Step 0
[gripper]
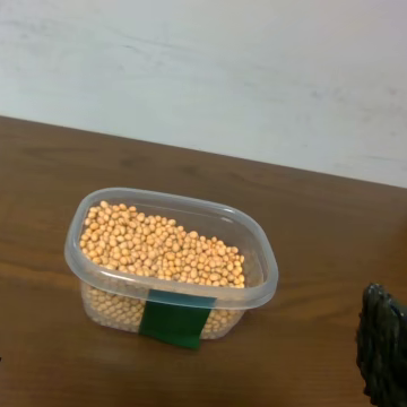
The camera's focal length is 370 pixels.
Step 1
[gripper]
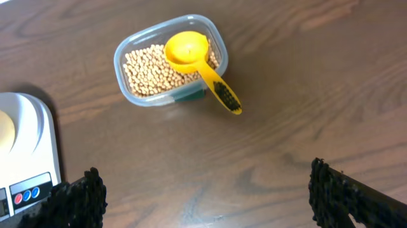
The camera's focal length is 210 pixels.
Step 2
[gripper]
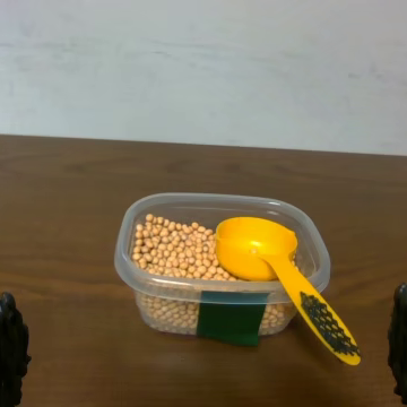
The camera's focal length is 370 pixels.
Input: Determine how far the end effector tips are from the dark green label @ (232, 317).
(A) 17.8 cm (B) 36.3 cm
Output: A
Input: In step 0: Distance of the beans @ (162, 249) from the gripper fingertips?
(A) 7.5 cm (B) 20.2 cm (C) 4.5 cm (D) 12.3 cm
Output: B
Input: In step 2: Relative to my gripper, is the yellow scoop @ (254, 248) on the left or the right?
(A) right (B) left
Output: A
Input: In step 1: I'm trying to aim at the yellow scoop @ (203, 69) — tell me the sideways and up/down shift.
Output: 0.2 cm to the right and 0.8 cm up
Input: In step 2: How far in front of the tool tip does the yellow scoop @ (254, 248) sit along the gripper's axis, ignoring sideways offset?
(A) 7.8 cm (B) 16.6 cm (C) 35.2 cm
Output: B
